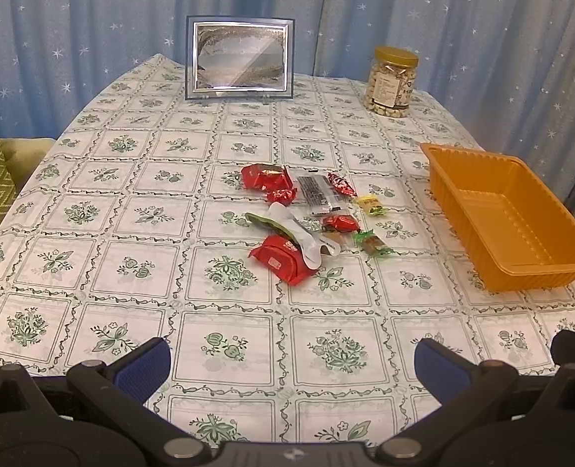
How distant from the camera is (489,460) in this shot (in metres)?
0.049

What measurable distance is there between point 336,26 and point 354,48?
98 mm

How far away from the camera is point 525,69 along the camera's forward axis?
0.886m

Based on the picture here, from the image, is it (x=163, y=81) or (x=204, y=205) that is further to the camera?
(x=163, y=81)

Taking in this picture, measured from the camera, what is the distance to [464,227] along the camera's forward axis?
0.436 metres

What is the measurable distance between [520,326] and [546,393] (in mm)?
369

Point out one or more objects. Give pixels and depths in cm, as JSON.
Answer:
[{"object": "wrapped snacks", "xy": [340, 224], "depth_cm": 44.0}]

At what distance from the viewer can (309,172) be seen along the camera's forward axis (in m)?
0.551

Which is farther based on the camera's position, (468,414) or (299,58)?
(299,58)

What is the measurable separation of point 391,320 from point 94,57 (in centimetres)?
103.5

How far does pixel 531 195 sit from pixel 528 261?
0.437ft

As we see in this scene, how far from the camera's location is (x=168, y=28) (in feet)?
2.792

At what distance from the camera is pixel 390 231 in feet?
1.526

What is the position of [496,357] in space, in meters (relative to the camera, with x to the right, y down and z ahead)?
(0.218, 0.127, 0.329)

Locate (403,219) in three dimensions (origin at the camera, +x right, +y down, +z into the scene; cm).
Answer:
(15.6, -2.1, 48.8)

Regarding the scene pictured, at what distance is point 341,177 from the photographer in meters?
0.553

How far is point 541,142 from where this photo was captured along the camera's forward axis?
1184 mm

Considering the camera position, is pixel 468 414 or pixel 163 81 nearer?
pixel 468 414
